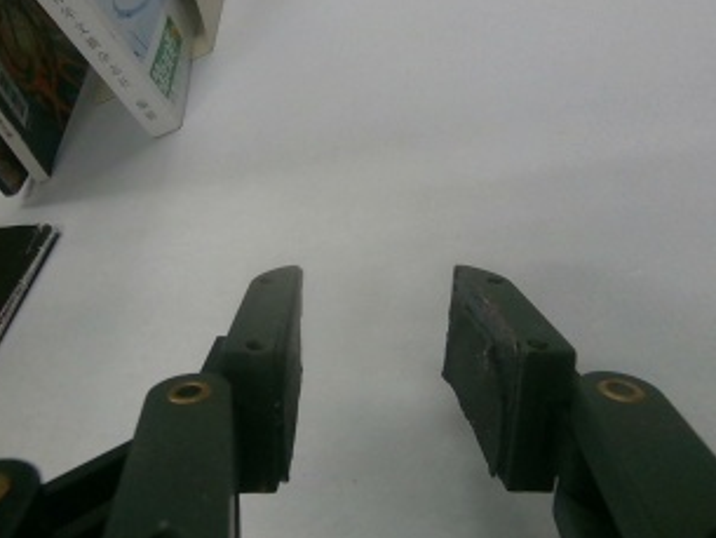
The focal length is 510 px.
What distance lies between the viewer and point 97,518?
0.06 metres

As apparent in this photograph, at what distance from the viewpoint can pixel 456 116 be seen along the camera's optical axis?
172mm

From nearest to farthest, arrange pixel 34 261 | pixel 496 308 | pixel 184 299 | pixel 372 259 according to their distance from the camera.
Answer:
1. pixel 496 308
2. pixel 372 259
3. pixel 184 299
4. pixel 34 261

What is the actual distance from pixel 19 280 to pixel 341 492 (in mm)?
176

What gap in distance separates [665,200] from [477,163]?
0.05 metres

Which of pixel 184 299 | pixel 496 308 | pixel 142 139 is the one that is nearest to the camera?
pixel 496 308

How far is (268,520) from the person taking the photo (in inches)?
4.90

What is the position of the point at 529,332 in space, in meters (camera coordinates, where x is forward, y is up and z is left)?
(0.077, -0.009, -0.025)

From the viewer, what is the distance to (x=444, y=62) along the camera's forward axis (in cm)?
18.8

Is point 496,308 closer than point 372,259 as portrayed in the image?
Yes

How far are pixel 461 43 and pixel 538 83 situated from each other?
39 millimetres

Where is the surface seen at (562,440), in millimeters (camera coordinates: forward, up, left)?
(73, -24, -29)

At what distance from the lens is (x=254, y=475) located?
0.246 feet

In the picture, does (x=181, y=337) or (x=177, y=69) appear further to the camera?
(x=177, y=69)

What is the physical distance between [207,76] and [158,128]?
3.9 cm

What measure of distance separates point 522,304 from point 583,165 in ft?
0.25

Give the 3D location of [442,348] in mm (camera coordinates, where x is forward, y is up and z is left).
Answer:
(132, -20, -21)

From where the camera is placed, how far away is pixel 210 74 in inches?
9.75

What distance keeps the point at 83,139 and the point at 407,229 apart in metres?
0.20

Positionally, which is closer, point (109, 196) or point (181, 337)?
point (181, 337)

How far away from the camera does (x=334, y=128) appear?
19.2 cm

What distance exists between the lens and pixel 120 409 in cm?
15.9

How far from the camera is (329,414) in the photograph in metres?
0.13
